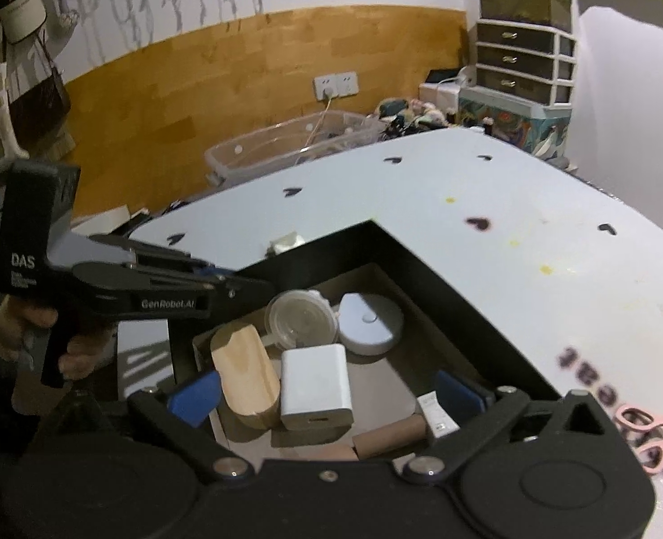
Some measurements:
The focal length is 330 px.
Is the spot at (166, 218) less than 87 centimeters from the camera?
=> Yes
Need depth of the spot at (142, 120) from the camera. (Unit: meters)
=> 0.843 meters
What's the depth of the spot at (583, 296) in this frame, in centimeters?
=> 25.7 centimeters
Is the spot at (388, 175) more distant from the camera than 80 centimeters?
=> No
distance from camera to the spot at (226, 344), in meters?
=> 0.239 meters
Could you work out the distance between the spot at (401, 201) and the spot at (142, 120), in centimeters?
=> 88.2 centimeters
